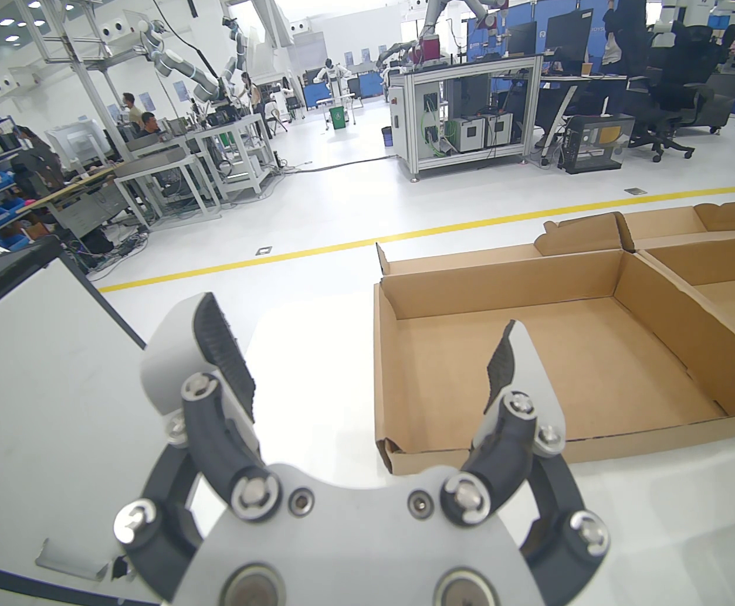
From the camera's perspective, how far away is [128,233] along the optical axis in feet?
11.185

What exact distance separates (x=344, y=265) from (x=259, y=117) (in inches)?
121.70

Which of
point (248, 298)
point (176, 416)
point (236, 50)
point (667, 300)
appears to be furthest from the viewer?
point (236, 50)

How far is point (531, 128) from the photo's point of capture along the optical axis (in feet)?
9.058

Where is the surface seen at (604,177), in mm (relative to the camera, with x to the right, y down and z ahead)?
(2071, -1095, 2382)

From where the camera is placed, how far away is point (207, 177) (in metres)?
3.502

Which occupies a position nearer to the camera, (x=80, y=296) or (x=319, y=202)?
(x=80, y=296)

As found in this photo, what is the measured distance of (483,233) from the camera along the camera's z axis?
1.999m

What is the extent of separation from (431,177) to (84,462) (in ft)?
10.599

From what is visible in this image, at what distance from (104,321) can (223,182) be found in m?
3.803

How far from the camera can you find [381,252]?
1.360 ft

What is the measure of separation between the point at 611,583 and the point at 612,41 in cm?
386.9

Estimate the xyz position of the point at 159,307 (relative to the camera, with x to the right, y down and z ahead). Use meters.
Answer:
(-1.518, 0.036, 1.962)

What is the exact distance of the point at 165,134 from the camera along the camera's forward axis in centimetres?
343.0

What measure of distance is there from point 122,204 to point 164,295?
2411 millimetres

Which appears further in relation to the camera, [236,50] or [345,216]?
[236,50]

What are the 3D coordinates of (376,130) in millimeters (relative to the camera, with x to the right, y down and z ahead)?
(161, -2964, 4781)

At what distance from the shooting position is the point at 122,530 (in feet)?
0.182

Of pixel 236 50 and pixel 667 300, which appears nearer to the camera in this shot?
pixel 667 300

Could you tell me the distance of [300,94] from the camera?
5847 mm

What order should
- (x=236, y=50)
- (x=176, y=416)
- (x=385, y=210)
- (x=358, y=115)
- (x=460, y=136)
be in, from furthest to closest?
(x=358, y=115)
(x=236, y=50)
(x=460, y=136)
(x=385, y=210)
(x=176, y=416)

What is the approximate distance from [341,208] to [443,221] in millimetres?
1042

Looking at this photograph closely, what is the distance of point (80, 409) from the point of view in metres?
0.377
